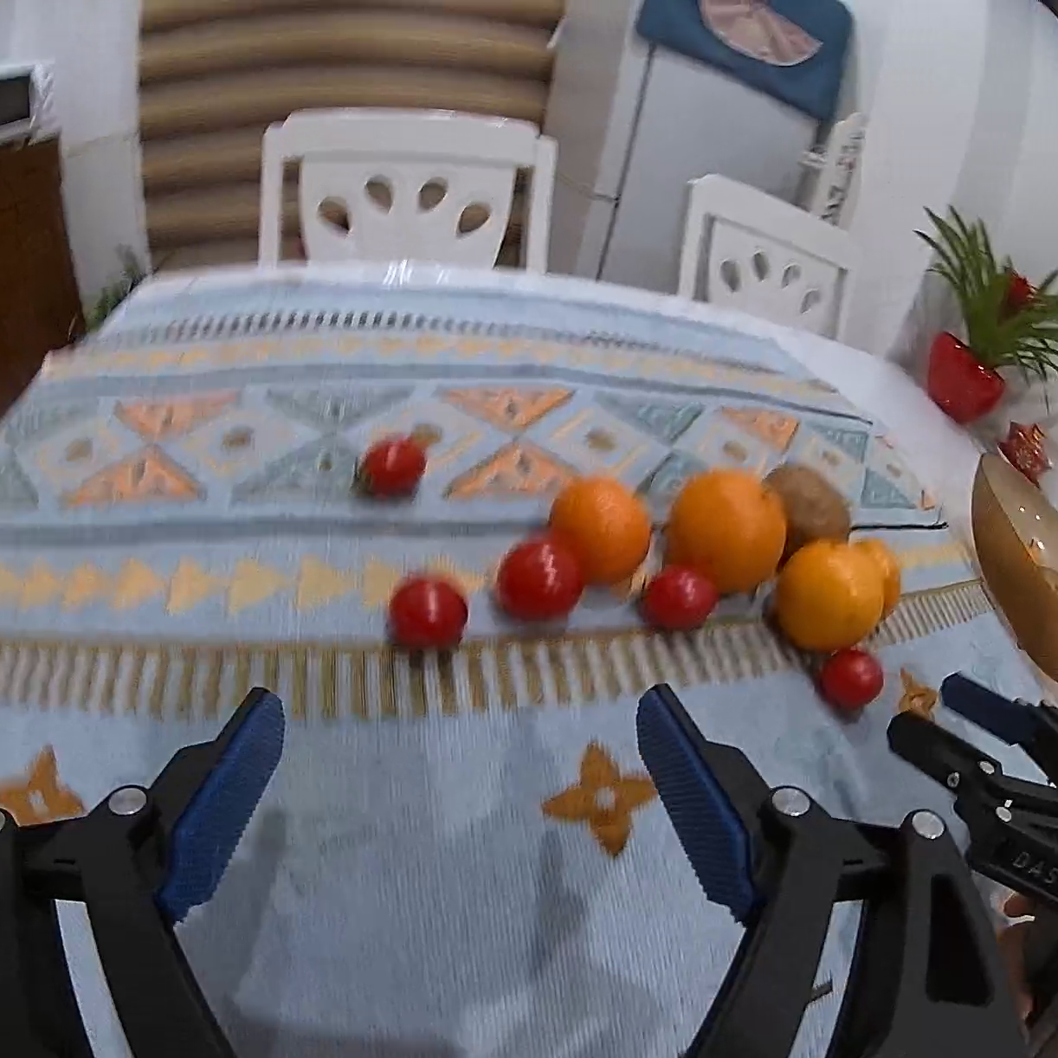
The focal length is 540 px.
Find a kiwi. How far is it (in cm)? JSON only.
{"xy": [815, 510], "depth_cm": 22.8}
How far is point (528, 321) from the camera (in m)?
0.41
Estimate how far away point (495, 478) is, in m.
0.27
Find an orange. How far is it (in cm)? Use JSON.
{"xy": [728, 525], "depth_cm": 20.8}
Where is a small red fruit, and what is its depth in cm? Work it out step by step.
Location: (425, 607)
Endpoints: (389, 612), (467, 612)
Size in the image = 467 - 389 = 78 px
True size ≈ 2.8 cm
Depth = focal length * true size / size in the image = 540 * 2.8 / 78 = 19.4 cm
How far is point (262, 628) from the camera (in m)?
0.19
